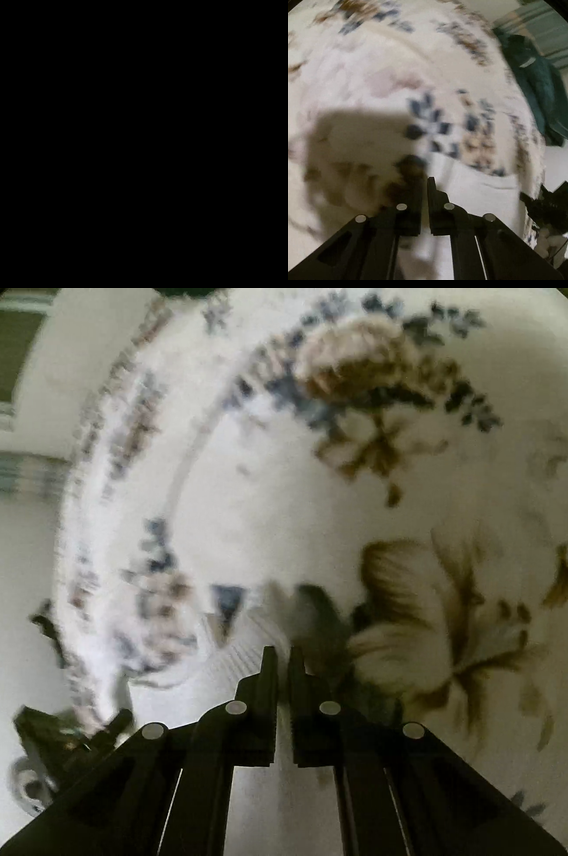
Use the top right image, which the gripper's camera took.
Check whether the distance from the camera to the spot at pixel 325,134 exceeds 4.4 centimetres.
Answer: Yes.
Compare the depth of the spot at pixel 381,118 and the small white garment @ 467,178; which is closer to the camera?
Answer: The spot at pixel 381,118.
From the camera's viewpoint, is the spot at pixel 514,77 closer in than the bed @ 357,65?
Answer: No.
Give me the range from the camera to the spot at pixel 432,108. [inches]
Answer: 6.5 inches.
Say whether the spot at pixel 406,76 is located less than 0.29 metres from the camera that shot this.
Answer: Yes.
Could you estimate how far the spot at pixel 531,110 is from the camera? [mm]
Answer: 570 millimetres.
